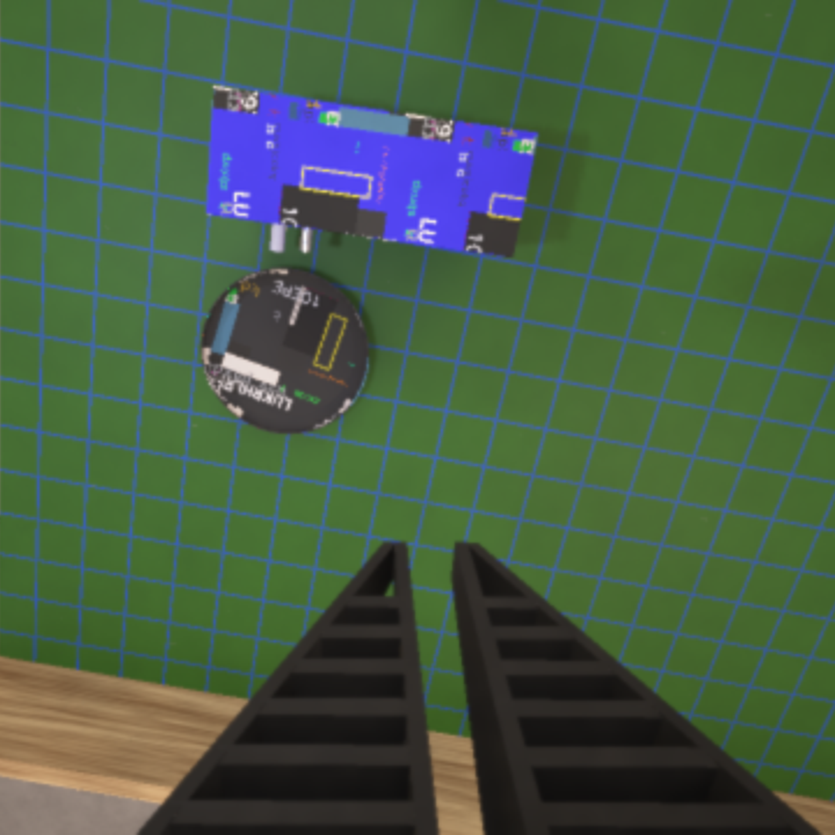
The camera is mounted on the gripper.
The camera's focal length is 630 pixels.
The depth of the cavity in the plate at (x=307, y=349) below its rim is 13 millimetres.
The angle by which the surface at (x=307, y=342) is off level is 0 degrees.
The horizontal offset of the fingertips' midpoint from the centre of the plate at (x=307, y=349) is 116 millimetres.
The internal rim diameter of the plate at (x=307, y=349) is 143 millimetres.
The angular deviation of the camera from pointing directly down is 17 degrees.
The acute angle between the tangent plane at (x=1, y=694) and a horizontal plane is 90 degrees.
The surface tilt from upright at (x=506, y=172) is 90 degrees.
